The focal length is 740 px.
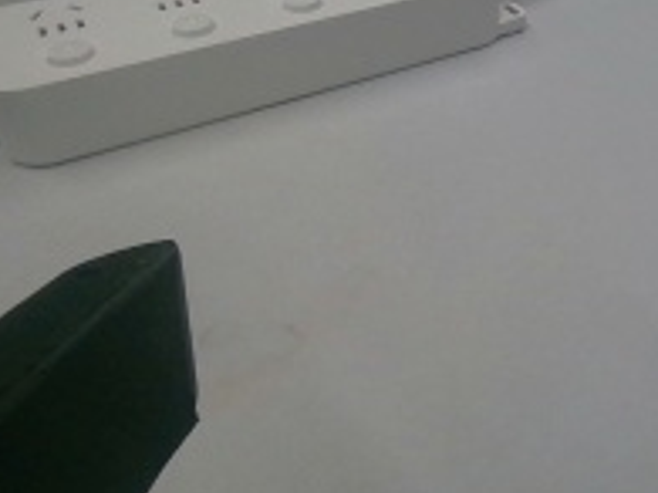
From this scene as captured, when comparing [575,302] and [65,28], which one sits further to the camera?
[65,28]

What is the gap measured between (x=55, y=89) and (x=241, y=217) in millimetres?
75

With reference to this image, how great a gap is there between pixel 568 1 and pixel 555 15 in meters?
0.02

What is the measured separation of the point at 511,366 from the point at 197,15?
6.94 inches

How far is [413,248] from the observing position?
227 millimetres

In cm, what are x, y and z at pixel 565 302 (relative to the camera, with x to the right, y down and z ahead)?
(6.8, 1.6, 20.4)

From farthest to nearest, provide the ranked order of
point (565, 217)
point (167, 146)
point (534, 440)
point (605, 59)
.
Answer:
point (605, 59) > point (167, 146) > point (565, 217) > point (534, 440)

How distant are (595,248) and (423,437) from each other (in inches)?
3.33

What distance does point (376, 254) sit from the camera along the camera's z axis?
22.6 centimetres

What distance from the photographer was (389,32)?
0.29 m

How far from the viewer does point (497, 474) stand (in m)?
0.17

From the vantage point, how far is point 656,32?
312 millimetres

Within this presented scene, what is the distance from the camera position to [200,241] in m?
0.24

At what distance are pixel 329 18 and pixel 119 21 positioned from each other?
7.6 cm

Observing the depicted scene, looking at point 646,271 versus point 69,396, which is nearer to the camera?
point 69,396

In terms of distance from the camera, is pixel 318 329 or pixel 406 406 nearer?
pixel 406 406

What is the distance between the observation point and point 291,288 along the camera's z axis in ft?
0.72

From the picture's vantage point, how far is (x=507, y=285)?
0.692 ft

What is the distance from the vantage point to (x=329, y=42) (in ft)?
0.93

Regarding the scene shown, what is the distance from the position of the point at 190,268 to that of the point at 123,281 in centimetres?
14.6

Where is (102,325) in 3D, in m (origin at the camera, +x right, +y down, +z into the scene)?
(-0.022, 0.008, 0.078)

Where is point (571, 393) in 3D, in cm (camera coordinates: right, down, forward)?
(6.2, 3.8, 18.2)

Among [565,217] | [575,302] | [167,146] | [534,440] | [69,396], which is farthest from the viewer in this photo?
[167,146]
